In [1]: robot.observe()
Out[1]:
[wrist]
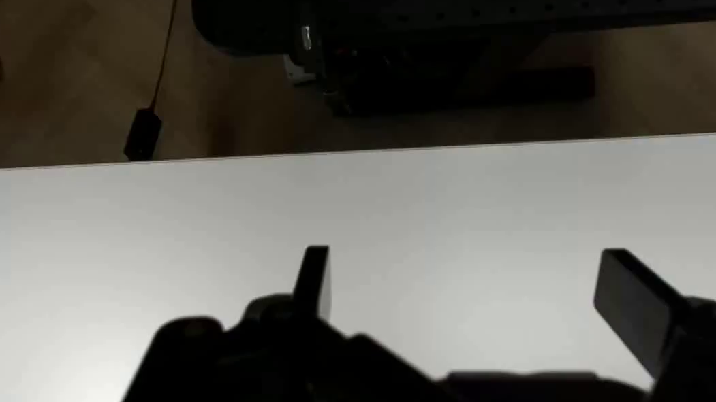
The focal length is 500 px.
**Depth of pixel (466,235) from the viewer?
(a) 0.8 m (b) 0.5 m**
(b) 0.5 m

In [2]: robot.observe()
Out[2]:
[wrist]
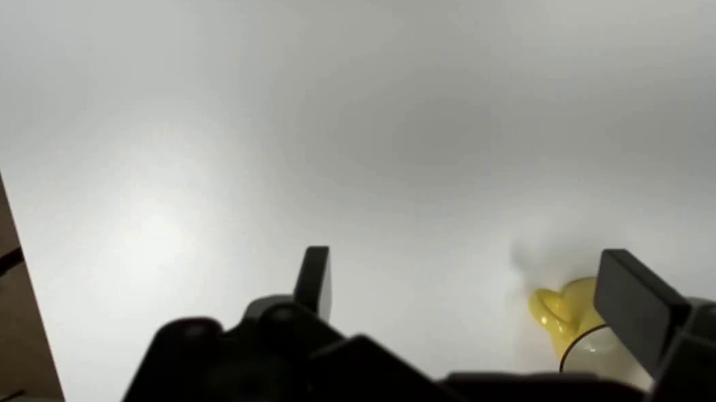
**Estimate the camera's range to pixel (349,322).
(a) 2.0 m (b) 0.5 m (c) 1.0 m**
(b) 0.5 m

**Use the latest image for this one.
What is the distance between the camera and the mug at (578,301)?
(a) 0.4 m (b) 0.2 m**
(a) 0.4 m

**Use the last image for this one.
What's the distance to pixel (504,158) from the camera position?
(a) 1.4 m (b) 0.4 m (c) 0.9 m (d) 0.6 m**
(b) 0.4 m

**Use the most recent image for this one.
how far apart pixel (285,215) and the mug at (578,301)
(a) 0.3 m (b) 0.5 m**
(a) 0.3 m

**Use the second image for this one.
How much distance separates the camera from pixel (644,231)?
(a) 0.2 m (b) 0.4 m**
(b) 0.4 m

